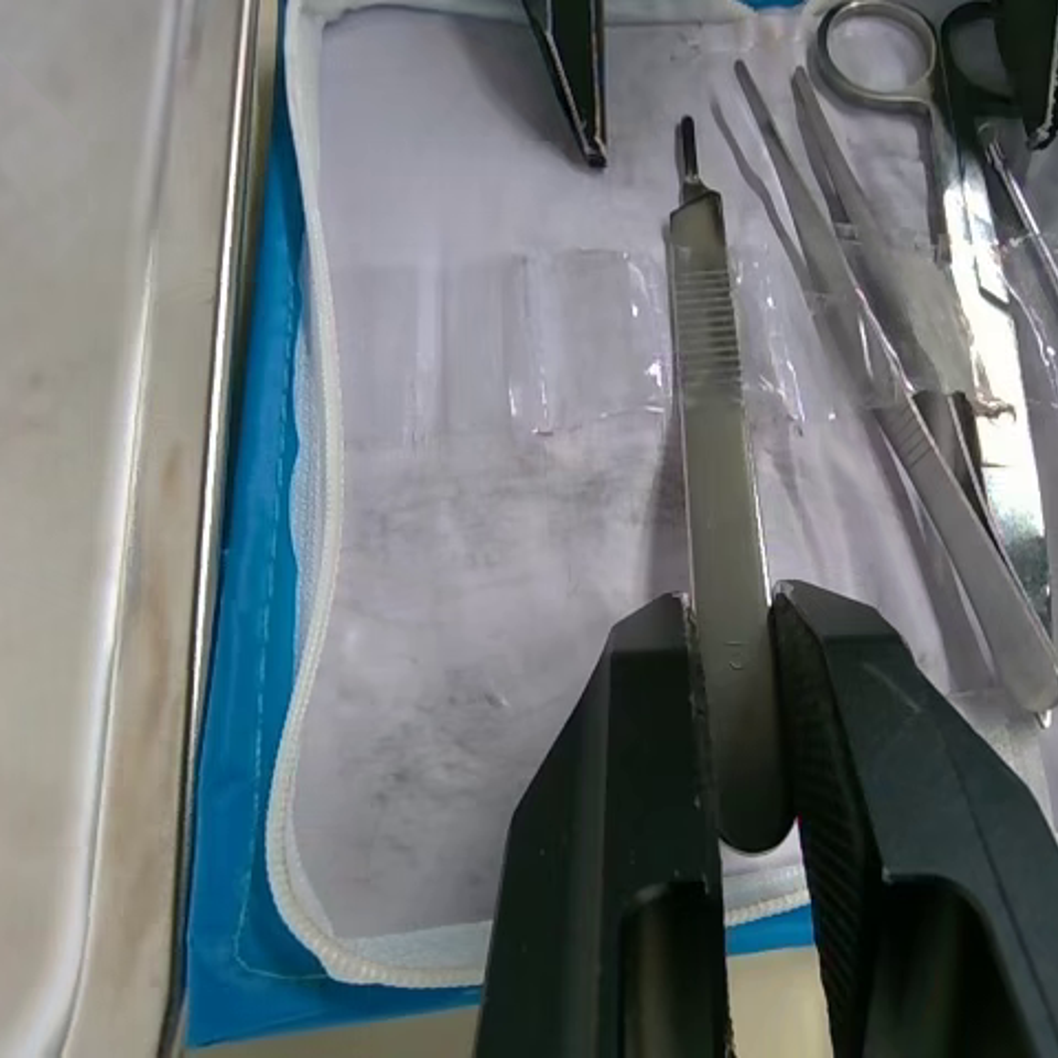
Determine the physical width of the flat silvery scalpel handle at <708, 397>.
1.0 centimetres
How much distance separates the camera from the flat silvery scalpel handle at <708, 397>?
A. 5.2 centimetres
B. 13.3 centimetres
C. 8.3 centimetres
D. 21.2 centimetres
B. 13.3 centimetres
